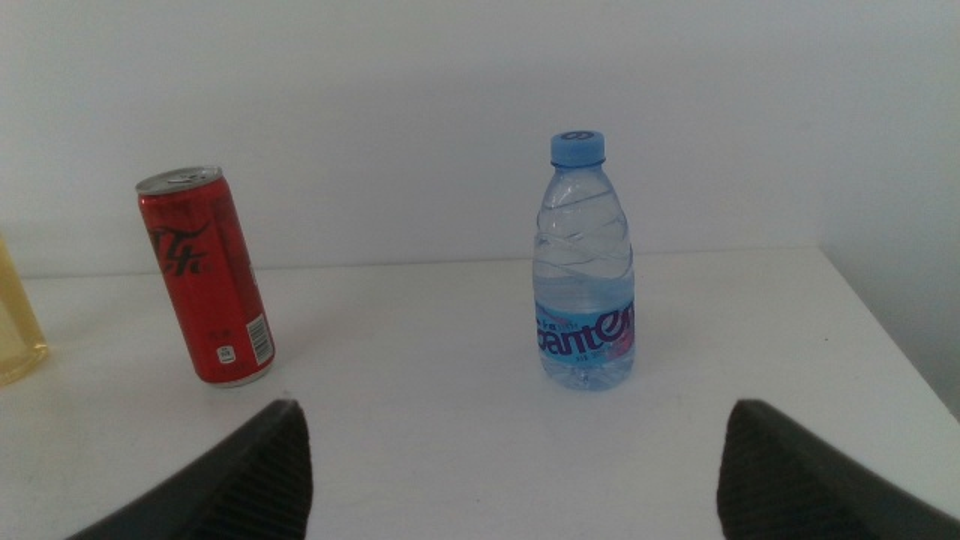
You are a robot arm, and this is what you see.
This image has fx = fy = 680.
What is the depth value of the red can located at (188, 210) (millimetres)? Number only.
424
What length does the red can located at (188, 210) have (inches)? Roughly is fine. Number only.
6
